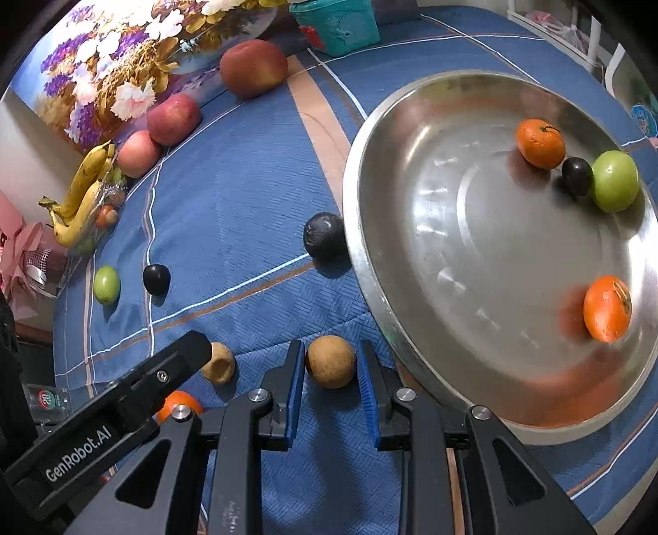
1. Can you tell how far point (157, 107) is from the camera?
217 millimeters
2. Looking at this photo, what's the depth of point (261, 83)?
200 millimeters
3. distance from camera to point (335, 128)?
163 millimeters
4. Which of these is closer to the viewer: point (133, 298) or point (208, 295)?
point (208, 295)
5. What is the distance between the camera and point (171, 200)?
218 millimeters
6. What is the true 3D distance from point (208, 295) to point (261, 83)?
225 millimeters
